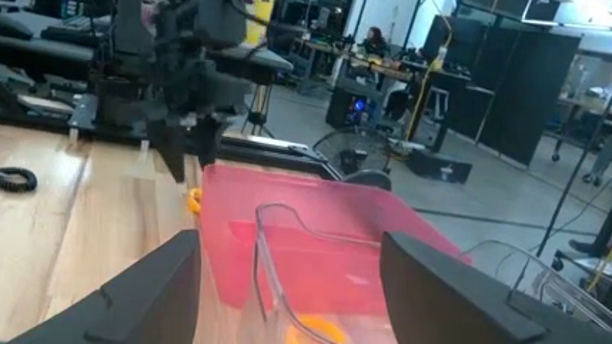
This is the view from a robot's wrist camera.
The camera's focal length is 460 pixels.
measured depth of the spot at pixel [163, 233]	0.48 m
farther from lens, the spot at pixel [501, 34] or the spot at pixel [59, 261]	The spot at pixel [501, 34]
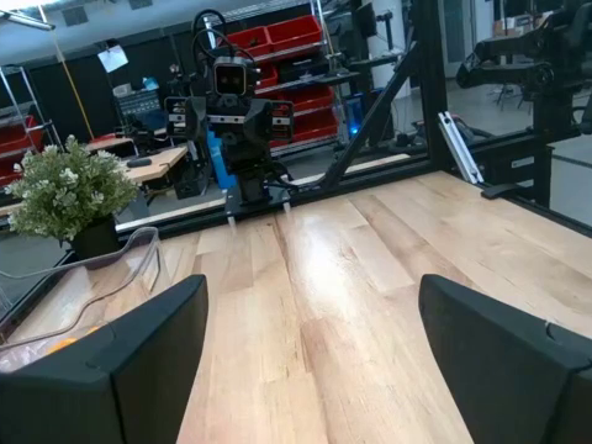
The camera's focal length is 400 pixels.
measured depth of the spot at pixel [464, 401]	0.09 m
farther from lens, the spot at pixel [299, 371] or the spot at pixel [86, 43]	The spot at pixel [86, 43]
